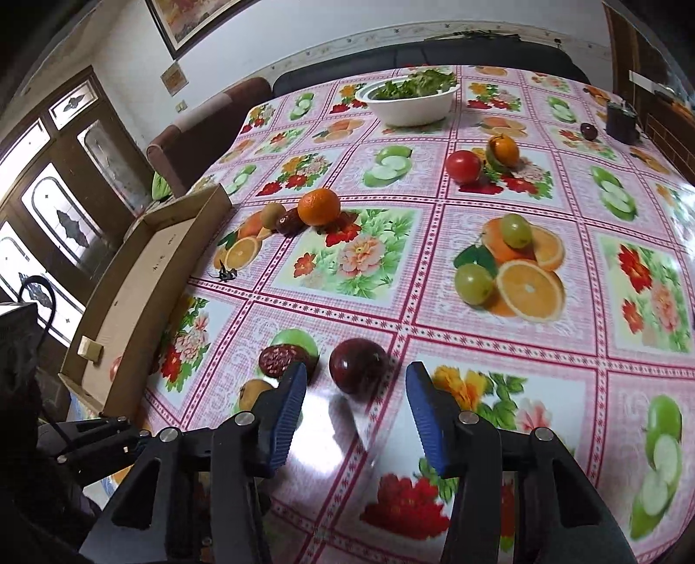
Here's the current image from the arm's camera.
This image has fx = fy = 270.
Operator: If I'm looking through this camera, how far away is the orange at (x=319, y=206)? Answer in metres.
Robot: 0.204 metres
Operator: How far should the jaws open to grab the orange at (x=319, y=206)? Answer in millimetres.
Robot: 36 millimetres
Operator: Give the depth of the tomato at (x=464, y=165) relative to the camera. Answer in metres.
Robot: 0.193 metres
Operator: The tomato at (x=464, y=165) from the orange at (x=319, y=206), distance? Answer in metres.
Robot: 0.127 metres
